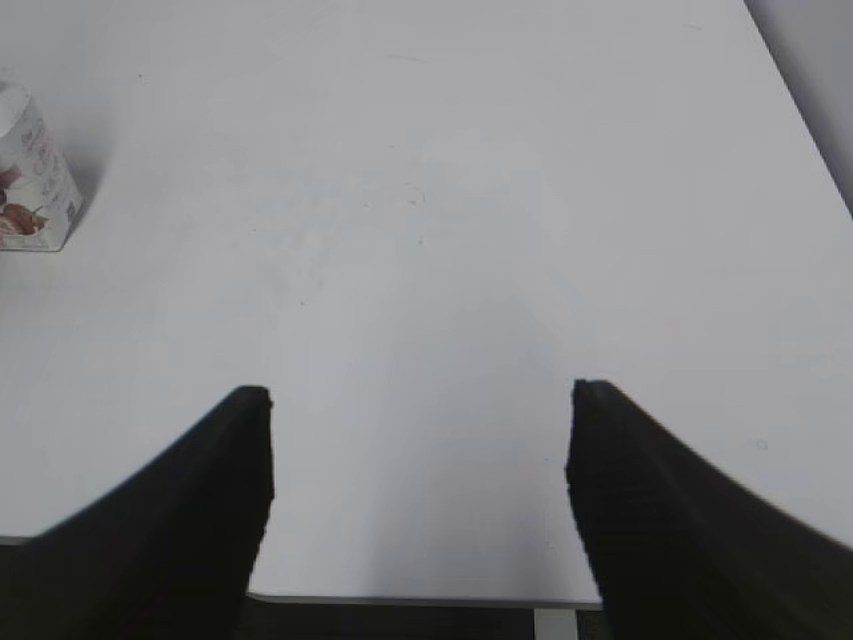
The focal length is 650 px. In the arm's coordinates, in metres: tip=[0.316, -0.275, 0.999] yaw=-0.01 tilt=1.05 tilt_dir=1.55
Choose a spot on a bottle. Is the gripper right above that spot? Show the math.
Bottle: pixel (28, 186)
Where the gripper would land: below the picture
Gap right in the picture ≈ -0.230 m
Gap up in the picture ≈ 0.246 m
Picture right, in the arm's axes = (cos(yaw), sin(yaw)) = (cos(-0.01), sin(-0.01)) = (1.000, -0.010)
Picture up, in the arm's axes = (-sin(yaw), cos(yaw)) = (0.010, 1.000)
Move = gap right × picture right + gap up × picture up = -0.230 × (1.000, -0.010) + 0.246 × (0.010, 1.000) = (-0.228, 0.248) m
New position = tip + move = (0.316, -0.275) + (-0.228, 0.248) = (0.088, -0.027) m
Distance to move = √((-0.228)² + 0.248²) = 0.337 m
Lined up (within 0.02 m)? 0.337 ≥ 0.02, so no
